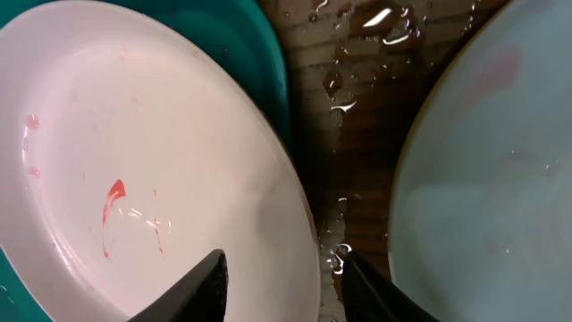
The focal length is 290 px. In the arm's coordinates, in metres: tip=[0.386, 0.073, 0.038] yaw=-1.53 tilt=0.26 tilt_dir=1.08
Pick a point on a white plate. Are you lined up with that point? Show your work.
White plate: at (149, 123)
Where the gripper would land: (297, 226)
Gap right in the image ≈ -0.073 m
Gap up in the image ≈ 0.037 m
Image right, in the arm's axes = (cos(yaw), sin(yaw)) = (cos(-1.53), sin(-1.53)) = (0.041, -0.999)
Image up, in the arm's axes = (-sin(yaw), cos(yaw)) = (0.999, 0.041)
Move = gap right * image right + gap up * image up = -0.073 * (0.041, -0.999) + 0.037 * (0.999, 0.041) = (0.034, 0.074) m
Target = tip + move = (0.386, 0.073) + (0.034, 0.074) = (0.420, 0.147) m
Distance to move = sqrt(0.034^2 + 0.074^2) = 0.081 m
Lined up (within 0.02 m)? 0.081 >= 0.02, so no
